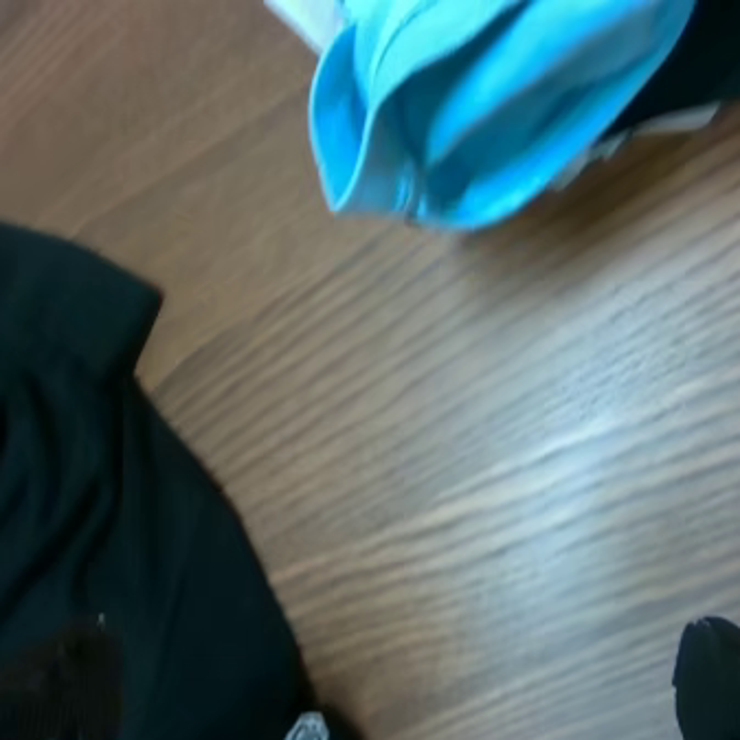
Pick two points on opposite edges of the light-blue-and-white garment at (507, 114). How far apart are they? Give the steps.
True span ≈ 8.8 cm
Edge pixels: (310, 114), (618, 114)
Span in pixels = 618 - 310 = 308 px
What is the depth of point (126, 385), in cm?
37.7
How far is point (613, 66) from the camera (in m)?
0.189
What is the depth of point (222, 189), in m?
0.365
